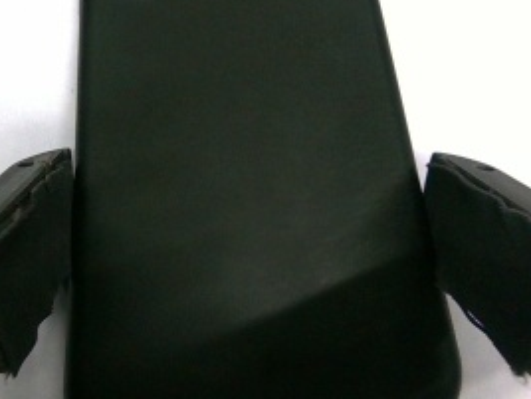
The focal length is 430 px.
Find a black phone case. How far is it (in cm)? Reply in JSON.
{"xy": [256, 294], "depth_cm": 8.2}
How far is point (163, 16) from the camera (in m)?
0.10
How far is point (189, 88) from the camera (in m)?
0.09
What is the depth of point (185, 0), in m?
0.10
